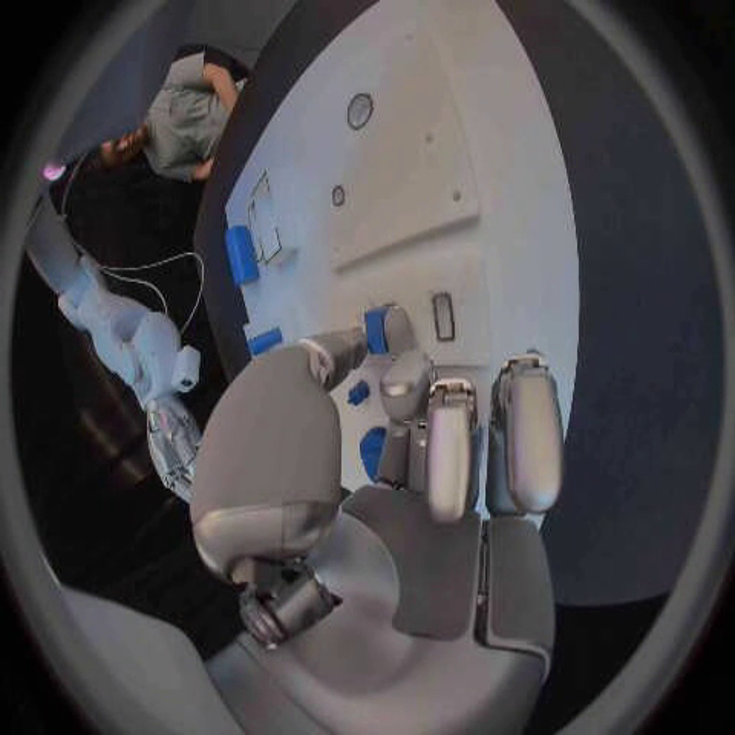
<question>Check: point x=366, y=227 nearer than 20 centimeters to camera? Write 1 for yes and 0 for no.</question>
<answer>1</answer>
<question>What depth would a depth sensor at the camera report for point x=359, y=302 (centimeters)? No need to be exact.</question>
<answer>15</answer>
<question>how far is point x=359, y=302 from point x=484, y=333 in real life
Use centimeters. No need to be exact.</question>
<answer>9</answer>
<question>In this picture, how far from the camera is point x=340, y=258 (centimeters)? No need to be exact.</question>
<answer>15</answer>
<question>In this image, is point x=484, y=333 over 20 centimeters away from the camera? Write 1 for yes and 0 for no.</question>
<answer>0</answer>
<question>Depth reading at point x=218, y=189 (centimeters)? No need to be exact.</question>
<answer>27</answer>
